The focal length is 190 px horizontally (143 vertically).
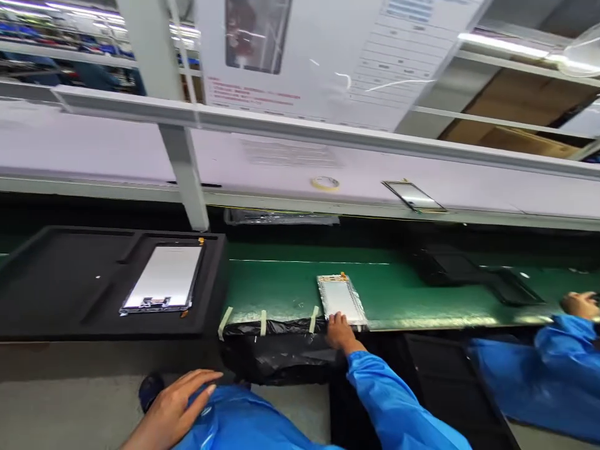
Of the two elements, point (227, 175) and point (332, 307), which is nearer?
point (227, 175)

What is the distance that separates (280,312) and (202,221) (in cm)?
51.8

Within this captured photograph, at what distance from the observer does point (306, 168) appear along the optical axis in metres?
0.753

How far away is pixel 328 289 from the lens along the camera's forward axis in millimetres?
803

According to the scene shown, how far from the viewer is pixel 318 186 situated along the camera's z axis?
61.9cm

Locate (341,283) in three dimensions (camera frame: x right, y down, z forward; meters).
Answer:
(0.171, 0.323, 0.845)

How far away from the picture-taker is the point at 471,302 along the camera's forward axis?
97.5 centimetres

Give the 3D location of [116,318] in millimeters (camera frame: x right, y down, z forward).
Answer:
(-355, 239, 346)

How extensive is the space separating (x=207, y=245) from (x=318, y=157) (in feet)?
2.005

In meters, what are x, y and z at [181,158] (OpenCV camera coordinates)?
(-0.223, -0.164, 0.338)

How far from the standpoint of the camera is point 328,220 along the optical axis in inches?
41.45

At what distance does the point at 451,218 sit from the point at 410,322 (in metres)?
0.551

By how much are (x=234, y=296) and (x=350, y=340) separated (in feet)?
1.377

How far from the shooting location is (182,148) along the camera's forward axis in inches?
12.60

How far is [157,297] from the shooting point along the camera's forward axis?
1.278 metres

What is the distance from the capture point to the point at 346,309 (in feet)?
2.474

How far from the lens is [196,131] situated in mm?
586

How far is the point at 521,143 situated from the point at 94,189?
3182 millimetres

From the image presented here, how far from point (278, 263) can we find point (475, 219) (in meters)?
0.743
